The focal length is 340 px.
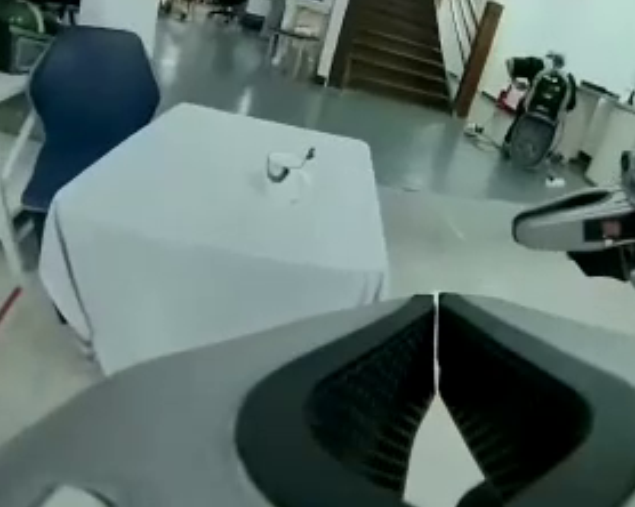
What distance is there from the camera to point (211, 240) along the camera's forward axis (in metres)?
0.67

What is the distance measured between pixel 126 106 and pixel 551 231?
53.77 inches

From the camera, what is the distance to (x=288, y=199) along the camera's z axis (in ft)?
2.62

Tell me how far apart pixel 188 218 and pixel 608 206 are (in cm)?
68.2

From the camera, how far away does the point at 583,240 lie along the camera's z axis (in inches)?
8.56

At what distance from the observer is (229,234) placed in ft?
2.27

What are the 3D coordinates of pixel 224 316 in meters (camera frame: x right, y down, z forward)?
(-0.182, 0.126, 0.747)

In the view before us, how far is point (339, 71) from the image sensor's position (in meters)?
3.16

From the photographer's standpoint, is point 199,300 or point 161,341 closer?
point 199,300

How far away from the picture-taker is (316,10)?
2.90 m

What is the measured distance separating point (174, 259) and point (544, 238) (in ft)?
2.02

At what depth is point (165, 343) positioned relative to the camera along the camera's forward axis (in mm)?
819

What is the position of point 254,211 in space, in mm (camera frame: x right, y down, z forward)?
(-131, -84, 756)

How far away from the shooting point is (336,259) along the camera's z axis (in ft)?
2.22

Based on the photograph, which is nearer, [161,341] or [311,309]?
[311,309]

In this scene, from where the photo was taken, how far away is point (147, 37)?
130.7cm

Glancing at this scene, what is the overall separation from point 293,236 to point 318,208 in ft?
0.38

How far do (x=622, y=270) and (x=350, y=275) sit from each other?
47.5 cm

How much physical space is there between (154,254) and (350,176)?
0.51 m

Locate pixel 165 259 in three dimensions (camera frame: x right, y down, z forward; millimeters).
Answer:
(-277, 20, 679)
